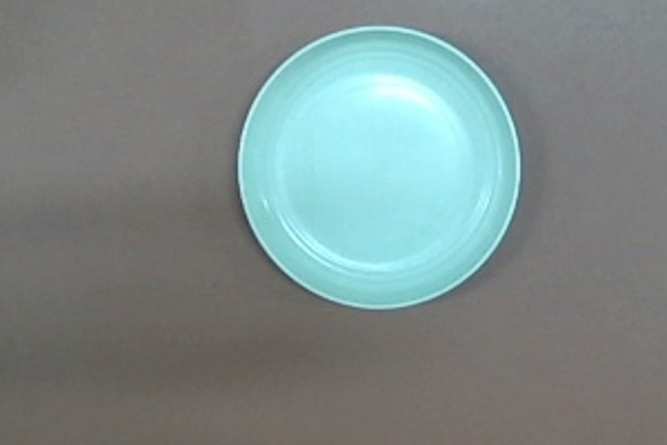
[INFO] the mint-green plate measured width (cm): 19.9
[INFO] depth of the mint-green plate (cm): 62.1
